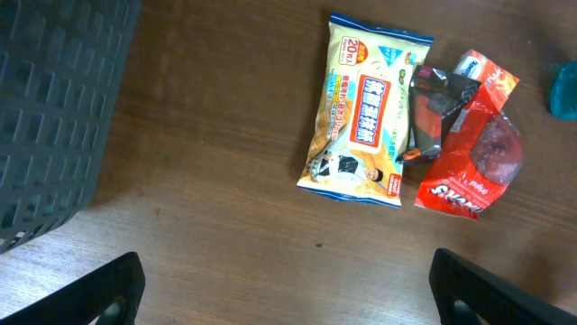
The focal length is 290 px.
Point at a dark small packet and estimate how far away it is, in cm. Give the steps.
Location: (442, 90)
Opposite edges: (424, 162), (448, 72)
Size in the image = √((448 − 424)² + (162 − 72)²) = 93 px
True size ≈ 12.1 cm
Depth = focal length × true size / size in the image = 290 × 12.1 / 93 = 37.7 cm
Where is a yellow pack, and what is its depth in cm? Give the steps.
Location: (353, 172)
Opposite edges: (347, 200), (381, 28)
Size in the image = √((381 − 347)² + (200 − 28)²) = 175 px
True size ≈ 22.5 cm
Depth = focal length × true size / size in the image = 290 × 22.5 / 175 = 37.3 cm
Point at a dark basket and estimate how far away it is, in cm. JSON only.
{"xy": [65, 36], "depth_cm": 24.9}
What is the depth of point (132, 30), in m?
0.376
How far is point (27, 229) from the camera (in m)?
0.273
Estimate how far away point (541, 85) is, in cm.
40.4
